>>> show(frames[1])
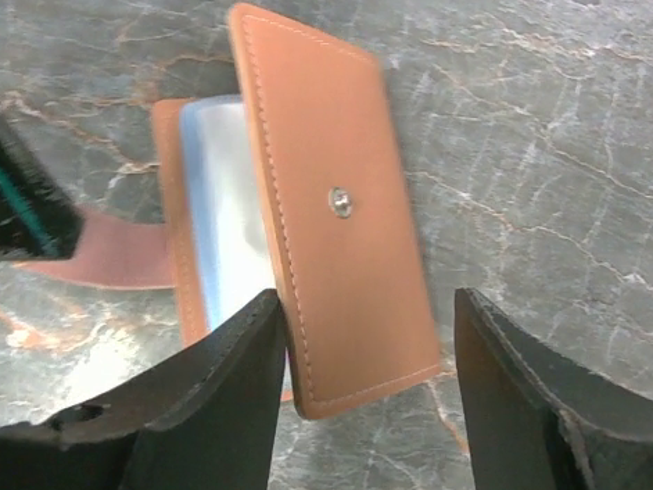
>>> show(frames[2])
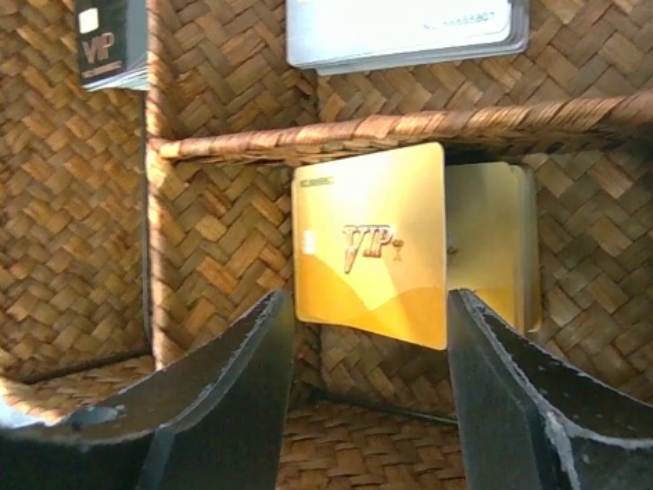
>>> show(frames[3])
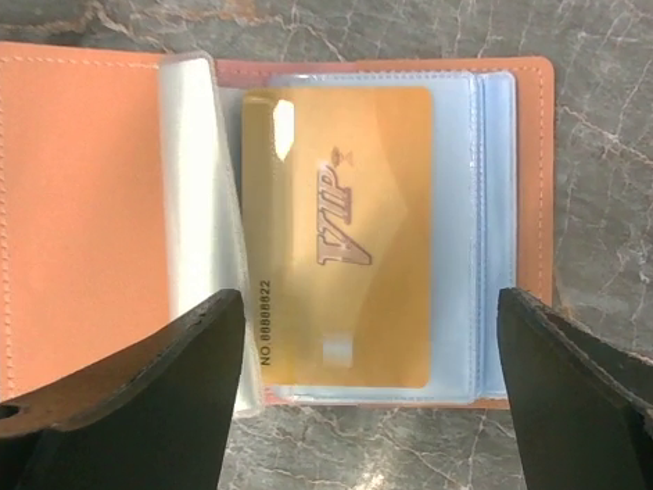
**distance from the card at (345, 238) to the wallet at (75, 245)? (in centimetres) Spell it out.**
Seven centimetres.

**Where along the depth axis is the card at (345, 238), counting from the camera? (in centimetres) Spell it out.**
Sixteen centimetres.

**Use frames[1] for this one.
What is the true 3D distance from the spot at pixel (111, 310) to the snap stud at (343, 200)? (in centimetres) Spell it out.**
Nine centimetres.

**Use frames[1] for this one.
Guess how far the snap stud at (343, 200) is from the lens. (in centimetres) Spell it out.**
Sixteen centimetres.

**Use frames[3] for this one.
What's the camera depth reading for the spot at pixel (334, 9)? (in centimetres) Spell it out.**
Eighteen centimetres.

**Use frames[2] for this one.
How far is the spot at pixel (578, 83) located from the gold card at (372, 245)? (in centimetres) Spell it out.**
Eight centimetres.

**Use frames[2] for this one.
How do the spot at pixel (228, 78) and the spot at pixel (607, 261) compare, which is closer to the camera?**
The spot at pixel (607, 261).

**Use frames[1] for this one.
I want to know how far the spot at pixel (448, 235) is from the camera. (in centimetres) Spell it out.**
Twenty-one centimetres.

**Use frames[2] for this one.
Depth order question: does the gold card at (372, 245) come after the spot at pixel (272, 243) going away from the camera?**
No.

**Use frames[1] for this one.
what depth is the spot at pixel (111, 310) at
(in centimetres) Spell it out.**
Twenty-one centimetres.

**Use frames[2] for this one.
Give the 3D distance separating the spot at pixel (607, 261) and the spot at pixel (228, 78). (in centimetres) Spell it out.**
Thirteen centimetres.

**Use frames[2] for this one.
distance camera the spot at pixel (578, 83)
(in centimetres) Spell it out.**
Seventeen centimetres.

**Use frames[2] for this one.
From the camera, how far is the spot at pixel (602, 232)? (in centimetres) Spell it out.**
Seventeen centimetres.

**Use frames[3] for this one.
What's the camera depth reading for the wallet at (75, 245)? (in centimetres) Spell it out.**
Seventeen centimetres.

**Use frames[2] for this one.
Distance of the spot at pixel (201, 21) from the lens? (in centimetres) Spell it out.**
Nineteen centimetres.

